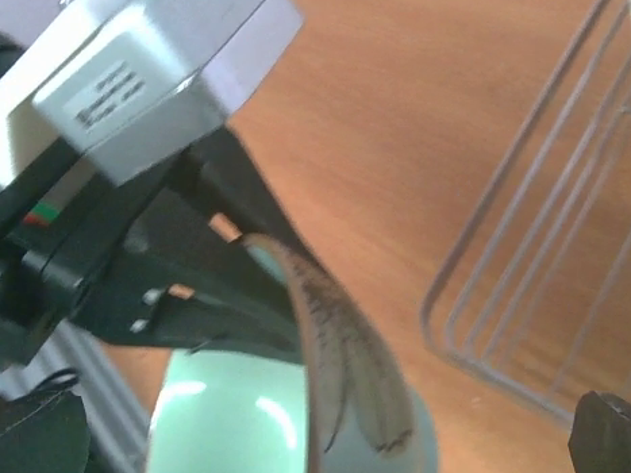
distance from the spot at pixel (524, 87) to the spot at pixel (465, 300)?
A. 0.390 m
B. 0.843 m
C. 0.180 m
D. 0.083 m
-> C
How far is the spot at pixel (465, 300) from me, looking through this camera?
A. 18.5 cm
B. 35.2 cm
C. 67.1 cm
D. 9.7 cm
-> B
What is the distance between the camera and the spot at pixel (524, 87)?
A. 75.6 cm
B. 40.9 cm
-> B
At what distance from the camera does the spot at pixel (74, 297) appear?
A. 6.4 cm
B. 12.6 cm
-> B
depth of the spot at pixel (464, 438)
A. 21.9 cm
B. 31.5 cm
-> B
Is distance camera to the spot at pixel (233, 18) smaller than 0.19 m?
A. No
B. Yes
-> B
